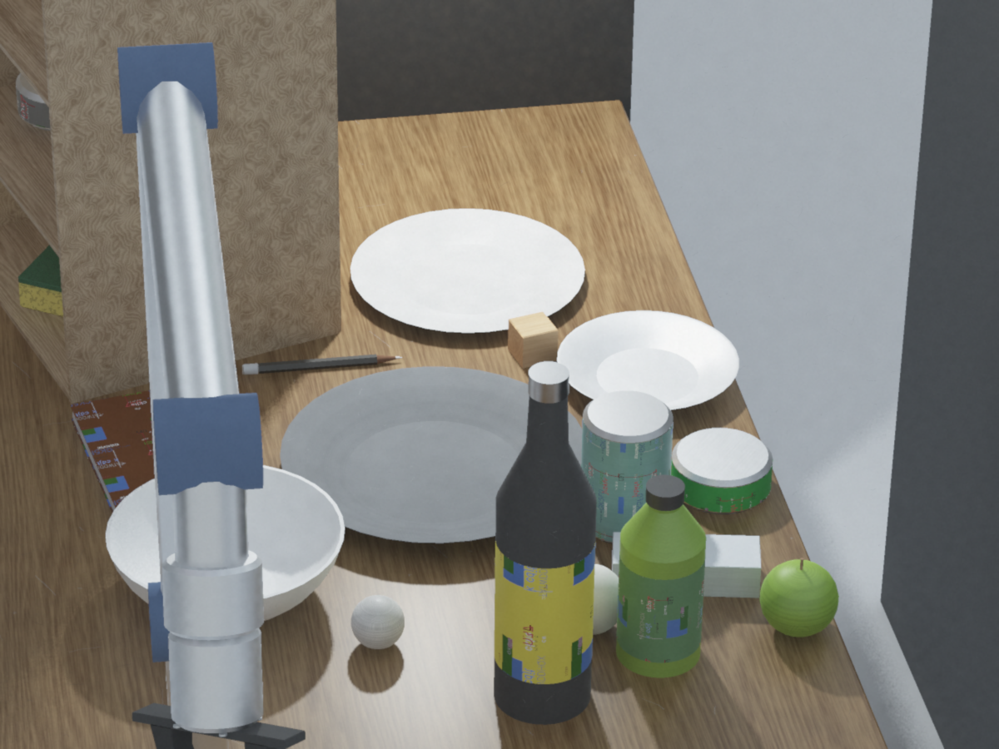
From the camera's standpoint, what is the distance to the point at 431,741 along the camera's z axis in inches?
107.29

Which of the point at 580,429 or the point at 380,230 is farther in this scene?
the point at 380,230

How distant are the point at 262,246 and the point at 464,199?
0.34 m

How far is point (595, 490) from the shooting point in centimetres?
291.5

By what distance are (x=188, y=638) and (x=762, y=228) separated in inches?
104.74

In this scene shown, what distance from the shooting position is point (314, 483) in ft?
9.53

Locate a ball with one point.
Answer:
[377,622]

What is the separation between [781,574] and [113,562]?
0.53 m

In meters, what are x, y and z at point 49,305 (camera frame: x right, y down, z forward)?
(-0.406, -0.062, 3.209)

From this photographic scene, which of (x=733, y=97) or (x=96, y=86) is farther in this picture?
(x=733, y=97)

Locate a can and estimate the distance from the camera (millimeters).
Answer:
(723, 470), 2969 millimeters

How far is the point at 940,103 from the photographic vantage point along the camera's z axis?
141.46 inches

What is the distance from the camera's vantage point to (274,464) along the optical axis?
3.03 m

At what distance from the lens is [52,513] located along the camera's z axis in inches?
116.87

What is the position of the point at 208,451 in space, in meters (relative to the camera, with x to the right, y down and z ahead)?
(-0.170, 0.045, 2.071)

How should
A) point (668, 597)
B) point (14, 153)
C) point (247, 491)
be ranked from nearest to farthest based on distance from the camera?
point (668, 597)
point (247, 491)
point (14, 153)

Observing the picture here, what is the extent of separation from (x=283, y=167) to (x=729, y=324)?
1491mm

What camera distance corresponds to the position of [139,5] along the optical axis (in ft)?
9.61

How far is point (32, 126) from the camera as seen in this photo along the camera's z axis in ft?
10.51
